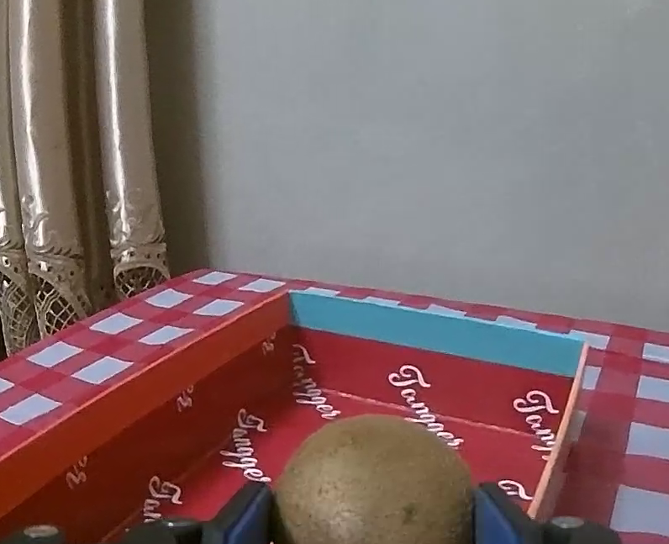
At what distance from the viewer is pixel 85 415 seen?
0.745ft

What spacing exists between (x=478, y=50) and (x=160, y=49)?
1.167ft

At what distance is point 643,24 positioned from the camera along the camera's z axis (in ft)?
1.377

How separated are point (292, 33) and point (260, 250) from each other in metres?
0.224

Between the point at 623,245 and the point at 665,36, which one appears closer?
the point at 665,36

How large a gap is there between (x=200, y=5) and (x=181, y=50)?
0.053 meters

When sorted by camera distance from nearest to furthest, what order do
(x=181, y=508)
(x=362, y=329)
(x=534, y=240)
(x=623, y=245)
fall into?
(x=181, y=508), (x=362, y=329), (x=623, y=245), (x=534, y=240)

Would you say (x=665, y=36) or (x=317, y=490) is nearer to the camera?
(x=317, y=490)

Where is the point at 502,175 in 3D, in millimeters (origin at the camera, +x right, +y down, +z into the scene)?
(139, -83, 510)

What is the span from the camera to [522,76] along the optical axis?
1.572 ft

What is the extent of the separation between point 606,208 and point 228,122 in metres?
0.378

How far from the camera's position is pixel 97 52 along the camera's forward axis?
57.8 cm

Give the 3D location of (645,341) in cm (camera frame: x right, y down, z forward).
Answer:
(22.2, 4.6, 40.8)

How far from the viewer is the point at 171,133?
2.200 ft

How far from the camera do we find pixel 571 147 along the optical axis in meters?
0.475

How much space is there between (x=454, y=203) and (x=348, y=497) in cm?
45.0

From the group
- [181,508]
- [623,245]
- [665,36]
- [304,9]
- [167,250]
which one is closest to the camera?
[181,508]

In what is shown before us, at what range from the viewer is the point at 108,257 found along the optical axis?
63.7cm

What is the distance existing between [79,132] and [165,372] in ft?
1.367

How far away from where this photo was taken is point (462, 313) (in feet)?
1.571

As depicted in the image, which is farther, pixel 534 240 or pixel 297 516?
pixel 534 240

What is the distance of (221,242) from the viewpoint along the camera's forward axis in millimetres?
676

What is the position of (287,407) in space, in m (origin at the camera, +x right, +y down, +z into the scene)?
(-0.026, 0.074, 0.338)
